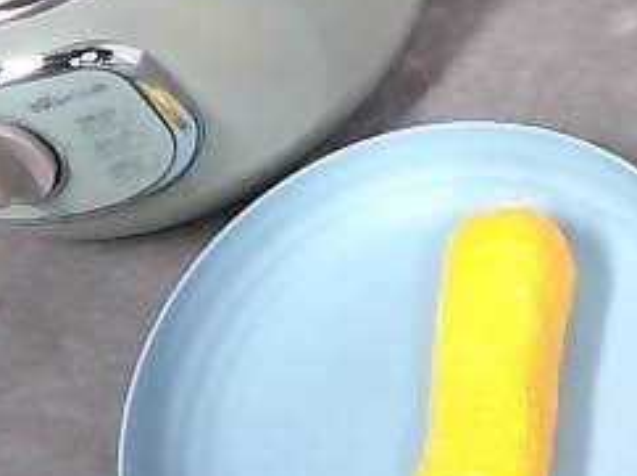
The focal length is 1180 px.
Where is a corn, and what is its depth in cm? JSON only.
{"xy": [509, 277], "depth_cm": 35.8}
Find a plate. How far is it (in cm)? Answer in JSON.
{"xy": [280, 382], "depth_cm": 40.2}
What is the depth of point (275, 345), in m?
0.411
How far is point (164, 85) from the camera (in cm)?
38.5
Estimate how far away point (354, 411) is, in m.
0.387
